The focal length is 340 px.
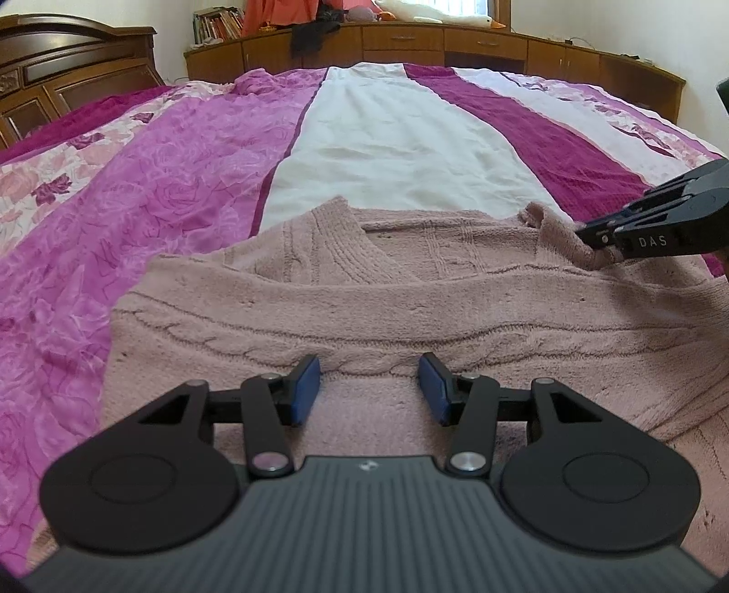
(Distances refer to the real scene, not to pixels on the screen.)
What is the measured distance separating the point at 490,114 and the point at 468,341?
51.8 centimetres

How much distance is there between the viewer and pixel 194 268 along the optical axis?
19.6 centimetres

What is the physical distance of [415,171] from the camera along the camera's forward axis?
0.326 meters

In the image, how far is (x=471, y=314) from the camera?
0.160 meters

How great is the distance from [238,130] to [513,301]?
514 millimetres

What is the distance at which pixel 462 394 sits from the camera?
0.329ft

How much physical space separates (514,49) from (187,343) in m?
2.445

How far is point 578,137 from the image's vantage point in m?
0.438

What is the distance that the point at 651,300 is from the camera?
16.2 cm

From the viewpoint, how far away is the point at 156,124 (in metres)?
0.523

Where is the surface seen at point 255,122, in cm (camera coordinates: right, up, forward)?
(-20.4, 28.6, 53.8)

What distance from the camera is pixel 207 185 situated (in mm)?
333

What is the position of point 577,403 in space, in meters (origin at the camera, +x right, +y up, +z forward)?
(0.057, -0.033, 0.075)

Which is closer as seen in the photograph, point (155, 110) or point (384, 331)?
point (384, 331)

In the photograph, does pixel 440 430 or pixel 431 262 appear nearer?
pixel 440 430

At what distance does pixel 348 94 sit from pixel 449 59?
1.604m

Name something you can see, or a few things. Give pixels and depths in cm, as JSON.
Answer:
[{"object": "pink knitted sweater", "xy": [364, 314], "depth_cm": 17.0}]

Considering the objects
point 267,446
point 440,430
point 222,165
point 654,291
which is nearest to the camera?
point 267,446
